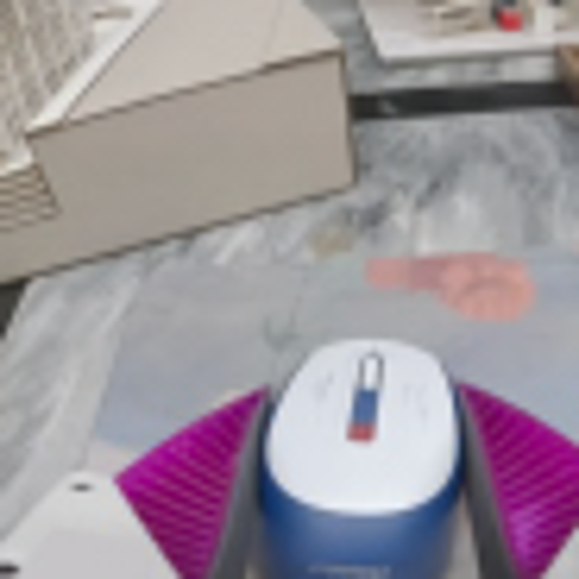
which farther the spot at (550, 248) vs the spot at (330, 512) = The spot at (550, 248).
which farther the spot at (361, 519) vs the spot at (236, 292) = The spot at (236, 292).
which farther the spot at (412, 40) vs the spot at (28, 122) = The spot at (412, 40).
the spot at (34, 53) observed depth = 0.26m.
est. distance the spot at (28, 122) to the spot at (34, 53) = 0.04m.
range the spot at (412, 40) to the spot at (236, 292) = 0.30m.
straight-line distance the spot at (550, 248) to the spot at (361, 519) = 0.19m.
